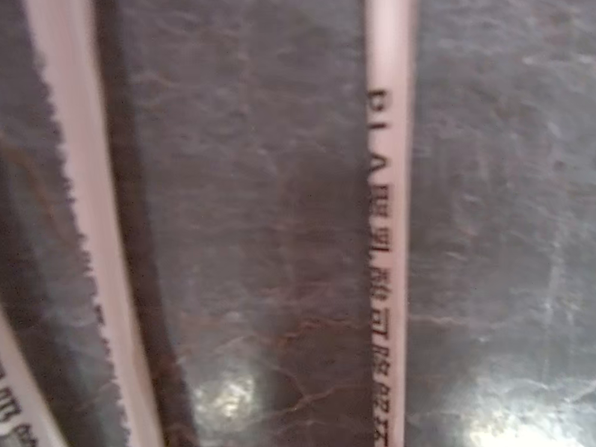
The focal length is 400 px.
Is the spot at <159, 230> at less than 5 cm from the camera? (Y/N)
N.
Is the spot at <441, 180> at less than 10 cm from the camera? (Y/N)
Y.
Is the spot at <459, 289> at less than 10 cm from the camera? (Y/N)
Y.
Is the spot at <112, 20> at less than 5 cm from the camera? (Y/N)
N.
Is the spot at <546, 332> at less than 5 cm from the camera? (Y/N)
N.
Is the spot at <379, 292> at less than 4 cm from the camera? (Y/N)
N.
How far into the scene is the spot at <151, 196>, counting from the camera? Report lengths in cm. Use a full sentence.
Looking through the camera, the spot at <151, 196> is about 8.9 cm away.
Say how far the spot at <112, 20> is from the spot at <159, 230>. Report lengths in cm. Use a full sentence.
From the spot at <112, 20> to the spot at <159, 230> it is 3.6 cm.
